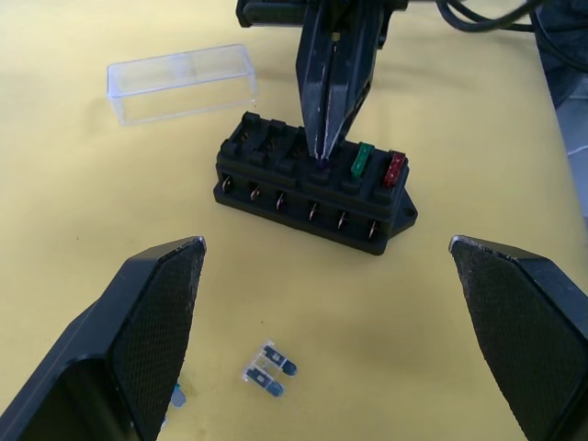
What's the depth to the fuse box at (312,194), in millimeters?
~165 millimeters
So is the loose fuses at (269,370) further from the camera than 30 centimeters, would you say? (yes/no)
no
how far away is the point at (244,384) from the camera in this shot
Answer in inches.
~5.4 inches
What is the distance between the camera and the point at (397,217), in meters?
~0.174 meters
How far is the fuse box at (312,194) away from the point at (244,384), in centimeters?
~8.4 centimeters
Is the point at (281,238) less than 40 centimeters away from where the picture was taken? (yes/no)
yes
